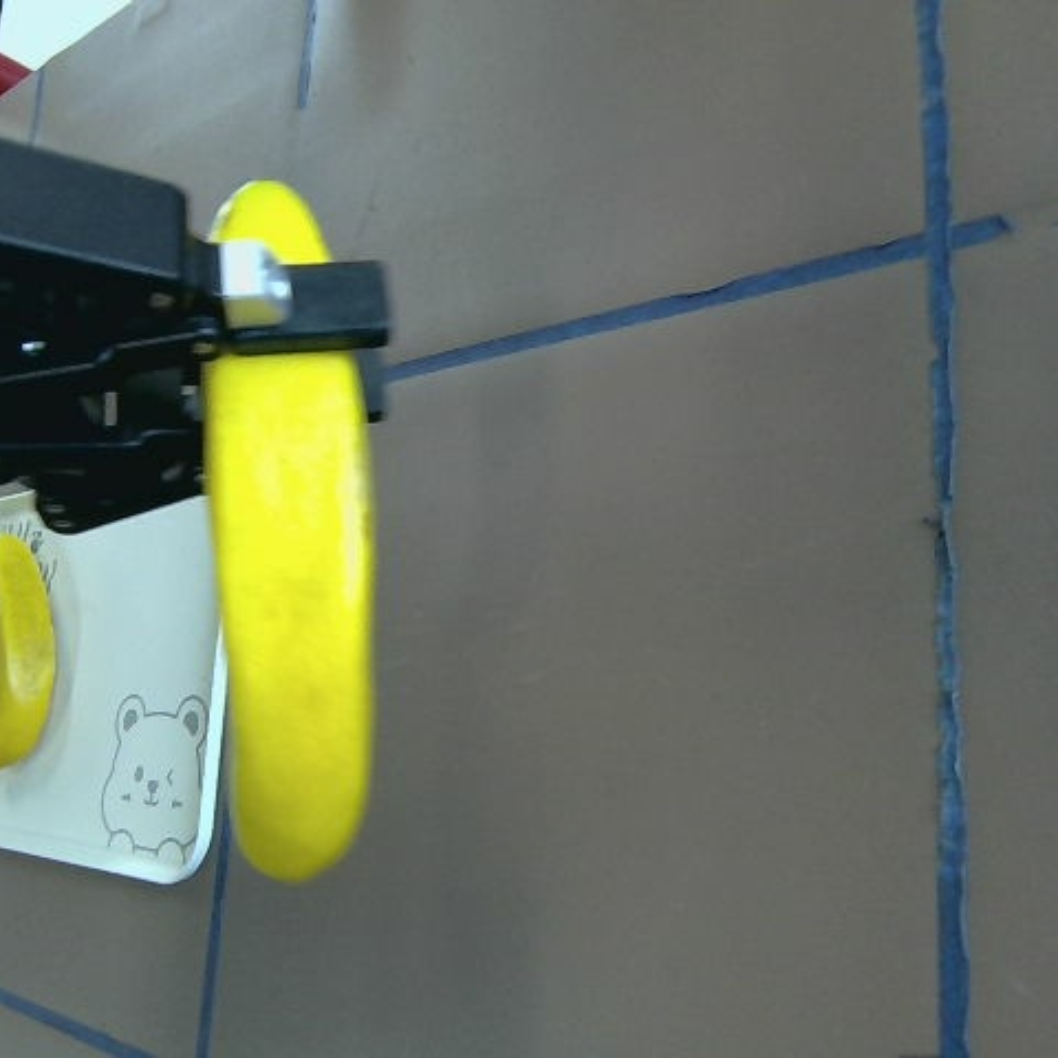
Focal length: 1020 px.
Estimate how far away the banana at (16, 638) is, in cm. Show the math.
Physical span ~ 16.9 cm
Edges: (10, 763), (21, 541)
Span in the image = sqrt((21 - 10)**2 + (763 - 541)**2) = 222 px
Depth = focal length * physical span / span in the image = 1020 * 16.9 / 222 = 77.6 cm
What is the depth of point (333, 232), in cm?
63.8
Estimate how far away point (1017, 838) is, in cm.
33.9
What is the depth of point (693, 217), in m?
0.467
